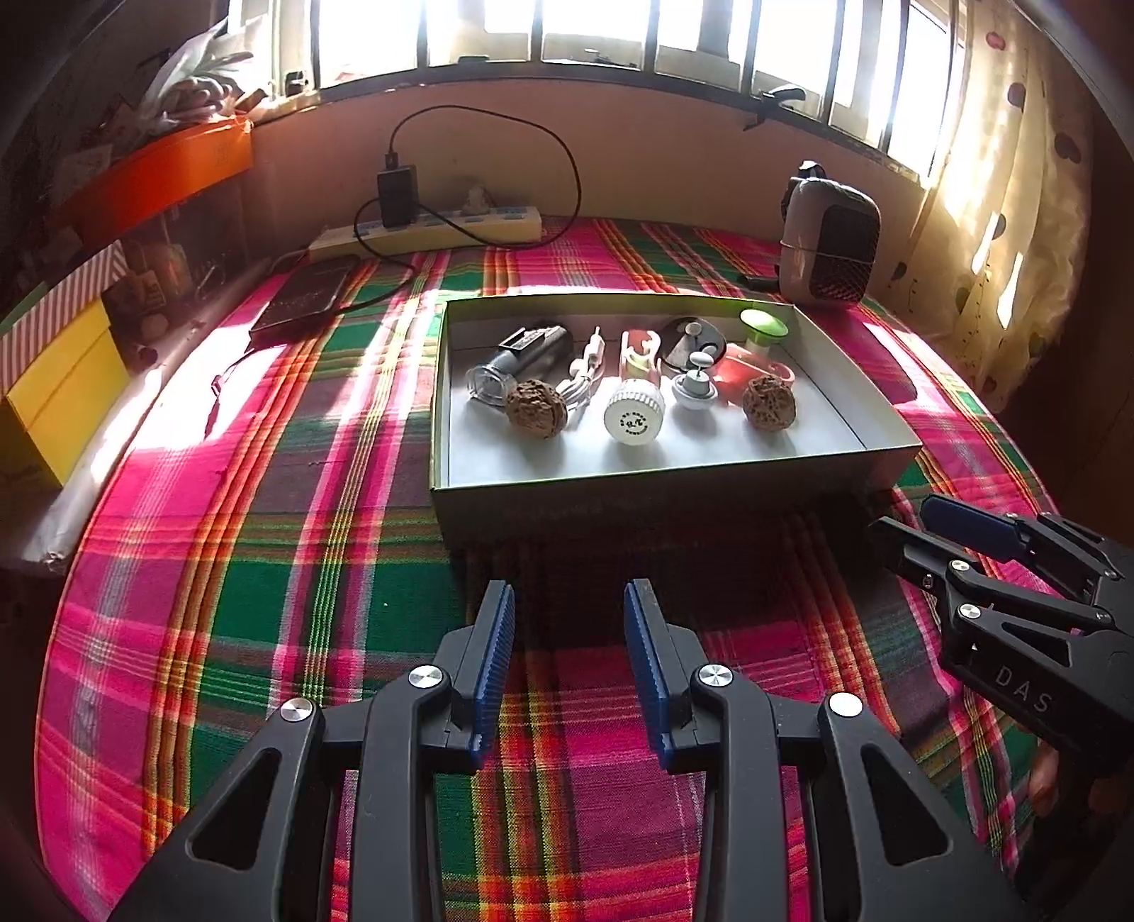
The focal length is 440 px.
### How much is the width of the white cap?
2.6 centimetres

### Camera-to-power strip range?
39.4 centimetres

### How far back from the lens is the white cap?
19.4 centimetres

